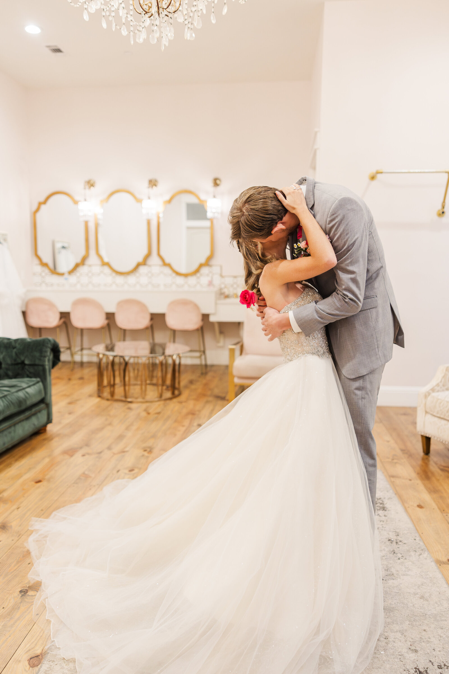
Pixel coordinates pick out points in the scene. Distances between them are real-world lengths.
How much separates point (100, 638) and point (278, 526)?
2.02 feet

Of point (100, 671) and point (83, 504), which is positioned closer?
point (100, 671)

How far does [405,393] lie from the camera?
13.7ft

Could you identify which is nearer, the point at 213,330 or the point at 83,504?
the point at 83,504

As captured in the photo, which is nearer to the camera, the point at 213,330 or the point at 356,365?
the point at 356,365

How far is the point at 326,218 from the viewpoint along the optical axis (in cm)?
153

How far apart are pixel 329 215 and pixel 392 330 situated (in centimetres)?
52

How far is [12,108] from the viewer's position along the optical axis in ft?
19.4

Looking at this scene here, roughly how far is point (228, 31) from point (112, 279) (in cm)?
328

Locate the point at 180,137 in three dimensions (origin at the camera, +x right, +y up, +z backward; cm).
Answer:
(-58, 262, -607)

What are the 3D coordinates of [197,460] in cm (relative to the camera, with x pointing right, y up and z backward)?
(-10, -46, -172)

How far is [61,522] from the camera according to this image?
205 cm

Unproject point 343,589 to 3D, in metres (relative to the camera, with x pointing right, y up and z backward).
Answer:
(0.35, -0.74, -1.37)

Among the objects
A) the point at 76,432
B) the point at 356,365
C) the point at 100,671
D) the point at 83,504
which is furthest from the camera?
the point at 76,432

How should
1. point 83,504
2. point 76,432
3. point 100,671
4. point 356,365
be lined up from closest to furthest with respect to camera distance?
point 100,671 → point 356,365 → point 83,504 → point 76,432

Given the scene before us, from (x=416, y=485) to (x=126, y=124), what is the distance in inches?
220

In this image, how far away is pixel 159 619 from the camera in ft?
4.43

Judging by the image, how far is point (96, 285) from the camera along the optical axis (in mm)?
6371

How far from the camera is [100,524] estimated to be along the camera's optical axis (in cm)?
186

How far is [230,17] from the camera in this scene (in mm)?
4223

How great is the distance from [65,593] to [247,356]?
2.64 meters

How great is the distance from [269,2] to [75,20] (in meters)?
1.81

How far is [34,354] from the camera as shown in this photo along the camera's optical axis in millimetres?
3312
